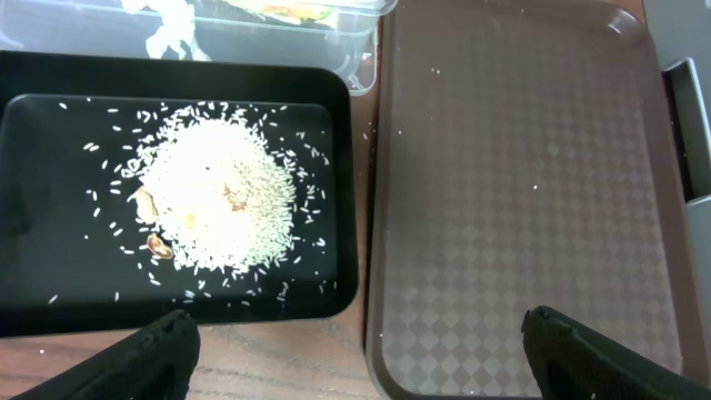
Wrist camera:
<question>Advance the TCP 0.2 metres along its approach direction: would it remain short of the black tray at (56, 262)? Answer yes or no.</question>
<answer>No.</answer>
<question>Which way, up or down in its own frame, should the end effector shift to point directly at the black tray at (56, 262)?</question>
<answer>Down.</answer>
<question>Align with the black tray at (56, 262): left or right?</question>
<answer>left</answer>
